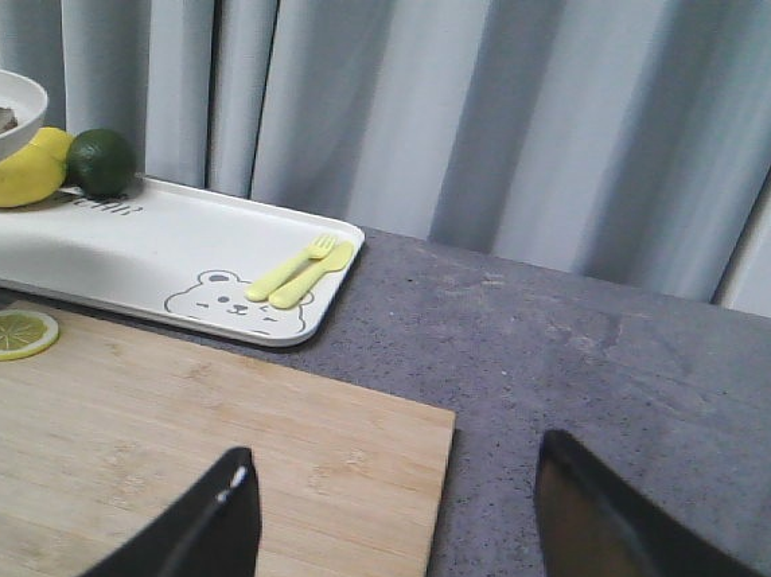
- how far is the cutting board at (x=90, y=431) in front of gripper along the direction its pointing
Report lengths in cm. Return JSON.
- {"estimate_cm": 22.8}
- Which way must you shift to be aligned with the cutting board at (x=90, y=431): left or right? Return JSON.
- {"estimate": "left"}
